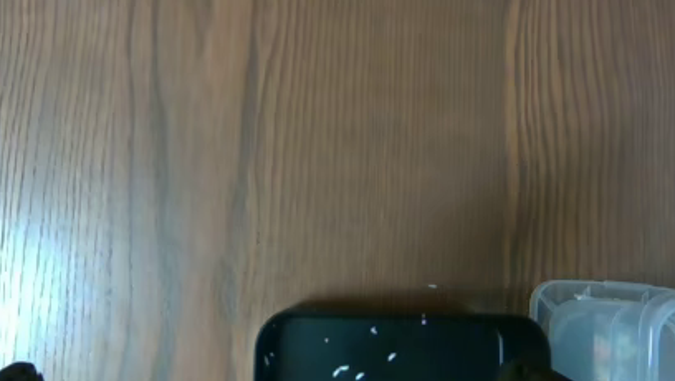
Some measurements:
How far does pixel (300, 77) lie from the point of view of this shot?
38.5 cm.

How far does pixel (368, 373) lie from the point of view of this shot?
36.5 cm.

How far does pixel (659, 360) lie from the point of view of this shot?
41.8 cm.

How far does pixel (153, 337) lie from the point of view of this shot?
33.7 cm.

How far does pixel (571, 260) lie from the point of view of this shot?
41.6 cm.

How far does pixel (409, 323) lie from the point of view of this shot?
37.5 cm.

How far apart are pixel (371, 40) and pixel (571, 260) in real space, point to point?
21.8 cm.

What's the range from the camera to pixel (371, 40)?
40.2 cm.

